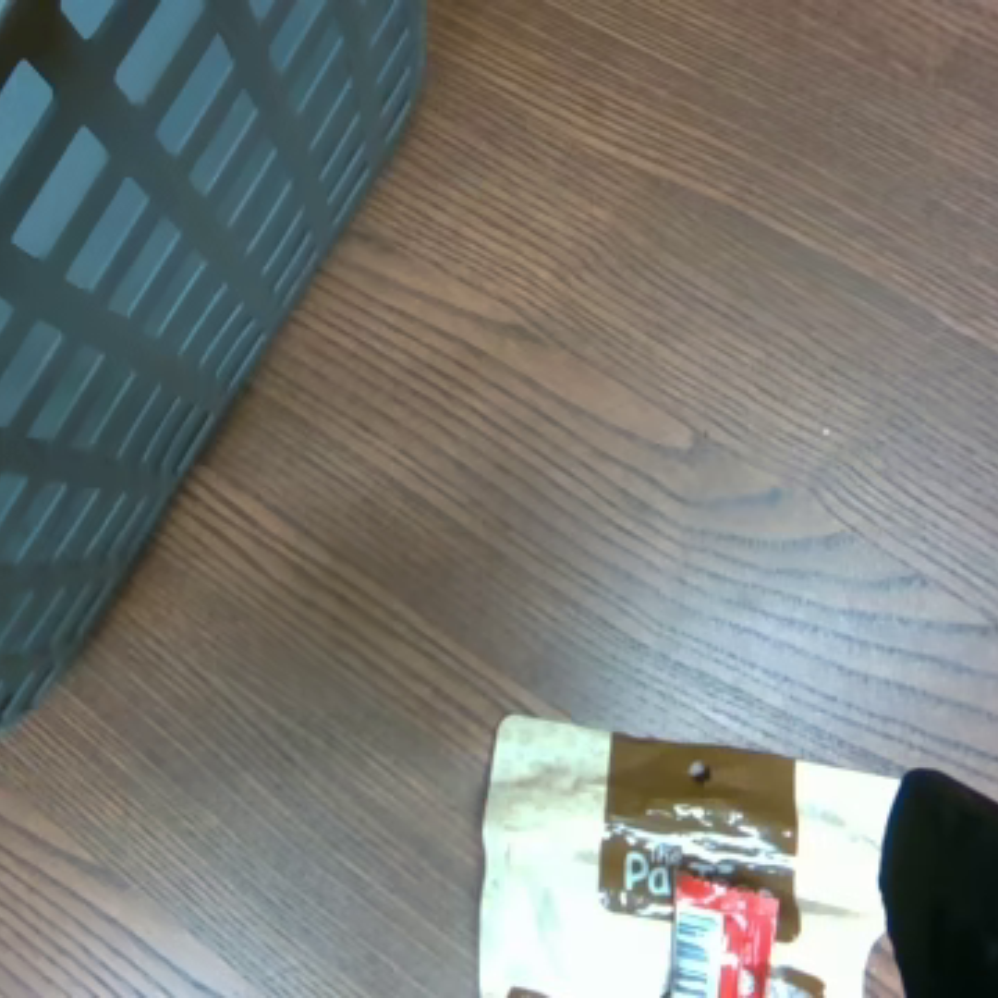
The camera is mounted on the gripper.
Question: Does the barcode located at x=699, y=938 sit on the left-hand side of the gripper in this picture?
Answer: no

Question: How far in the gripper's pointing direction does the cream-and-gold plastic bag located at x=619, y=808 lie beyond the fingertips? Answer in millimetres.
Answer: 182mm

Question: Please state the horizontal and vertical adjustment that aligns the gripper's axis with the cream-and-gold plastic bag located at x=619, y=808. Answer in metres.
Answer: right 0.084m / down 0.179m

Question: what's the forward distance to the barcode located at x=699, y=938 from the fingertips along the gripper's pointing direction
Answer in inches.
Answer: 5.6in

